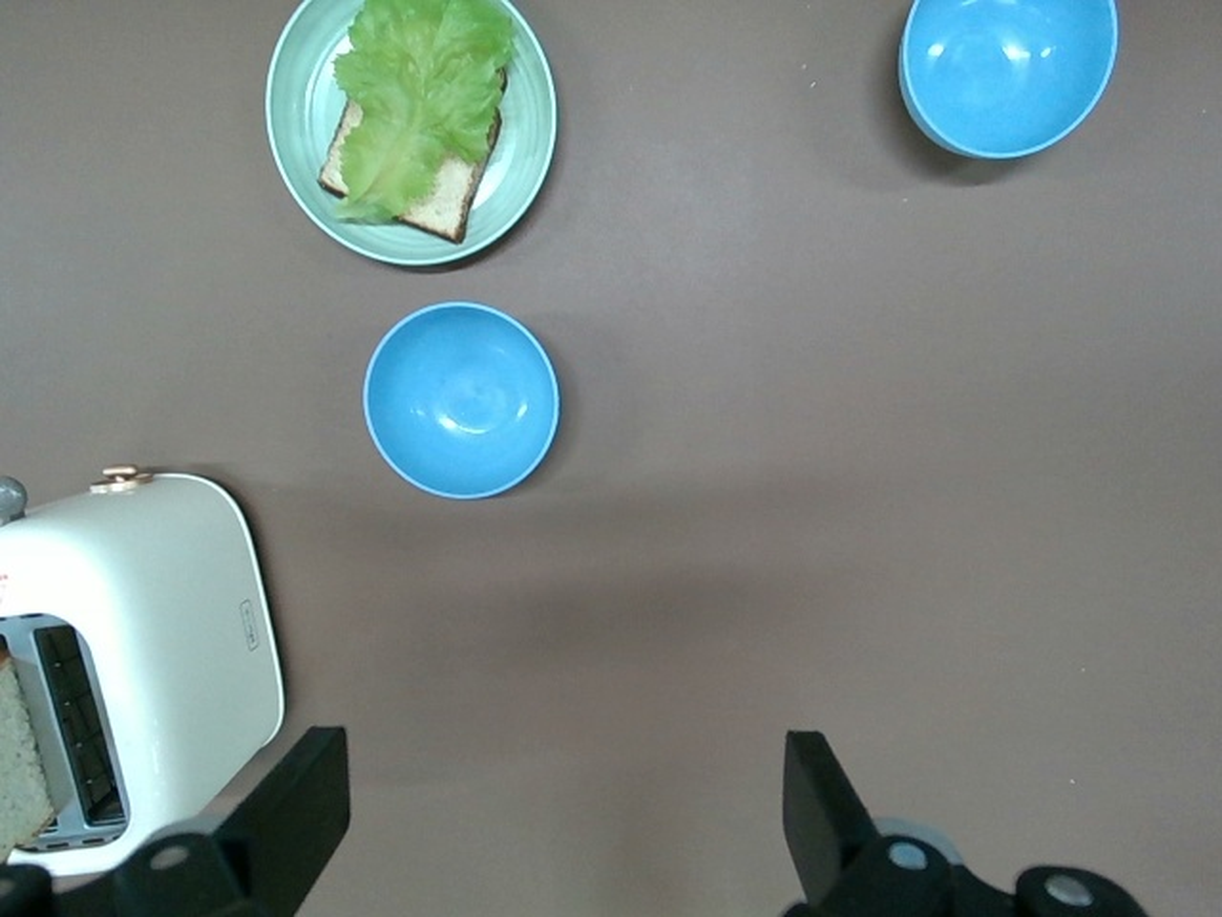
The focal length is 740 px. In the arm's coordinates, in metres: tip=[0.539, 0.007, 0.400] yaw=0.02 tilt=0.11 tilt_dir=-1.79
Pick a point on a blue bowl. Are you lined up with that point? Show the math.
Blue bowl: pixel (461, 383)
Going straight down, the gripper lands at: (618, 442)
Gap right in the image: about -0.115 m
Gap up in the image: about 0.047 m
Image right, in the arm's axes = (cos(yaw), sin(yaw)) = (cos(0.02), sin(0.02)) = (1.000, 0.020)
Image up, in the arm's axes = (-sin(yaw), cos(yaw)) = (-0.020, 1.000)
Move = gap right * image right + gap up * image up = -0.115 * (1.000, 0.020) + 0.047 * (-0.020, 1.000) = (-0.116, 0.045) m
New position = tip + move = (0.539, 0.007) + (-0.116, 0.045) = (0.423, 0.052) m
Distance to move = sqrt((-0.116)^2 + 0.045^2) = 0.124 m
Lined up (within 0.02 m)? 0.124 >= 0.02, so no
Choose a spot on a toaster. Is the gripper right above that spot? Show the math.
Toaster: pixel (138, 639)
Going straight down, the gripper lands at: (618, 442)
Gap right in the image: about -0.281 m
Gap up in the image: about -0.088 m
Image right, in the arm's axes = (cos(yaw), sin(yaw)) = (cos(0.02), sin(0.02)) = (1.000, 0.020)
Image up, in the arm's axes = (-sin(yaw), cos(yaw)) = (-0.020, 1.000)
Move = gap right * image right + gap up * image up = -0.281 * (1.000, 0.020) + (-0.088) * (-0.020, 1.000) = (-0.279, -0.094) m
New position = tip + move = (0.539, 0.007) + (-0.279, -0.094) = (0.260, -0.087) m
Distance to move = sqrt((-0.279)^2 + (-0.094)^2) = 0.294 m
Lined up (within 0.02 m)? 0.294 >= 0.02, so no
